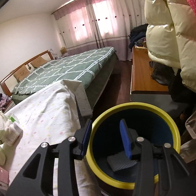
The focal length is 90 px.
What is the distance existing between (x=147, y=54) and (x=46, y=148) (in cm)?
139.3

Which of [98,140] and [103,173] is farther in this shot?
[98,140]

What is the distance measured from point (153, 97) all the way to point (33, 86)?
1488 millimetres

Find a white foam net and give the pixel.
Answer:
(121,163)

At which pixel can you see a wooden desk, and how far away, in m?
[142,75], 0.630 m

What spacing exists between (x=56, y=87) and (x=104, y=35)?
108.30 inches

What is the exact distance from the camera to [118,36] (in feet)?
7.206

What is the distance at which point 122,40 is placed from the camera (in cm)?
220.7

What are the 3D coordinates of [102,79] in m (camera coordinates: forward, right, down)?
(1.231, 0.056, -0.252)

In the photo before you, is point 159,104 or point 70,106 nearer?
point 70,106

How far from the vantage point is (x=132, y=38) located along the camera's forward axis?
5.866 feet

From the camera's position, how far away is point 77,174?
0.385 ft

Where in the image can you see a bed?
(70, 66)

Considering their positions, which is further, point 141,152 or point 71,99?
point 71,99

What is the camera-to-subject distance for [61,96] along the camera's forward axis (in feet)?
1.005

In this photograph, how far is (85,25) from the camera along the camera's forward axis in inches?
89.72

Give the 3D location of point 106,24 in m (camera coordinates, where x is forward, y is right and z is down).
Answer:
(2.084, 0.214, -2.179)

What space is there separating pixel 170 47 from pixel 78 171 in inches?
13.27

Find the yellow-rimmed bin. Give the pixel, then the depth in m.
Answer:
(130, 105), 0.263 m

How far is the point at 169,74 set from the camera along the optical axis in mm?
411

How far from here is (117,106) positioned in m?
0.272
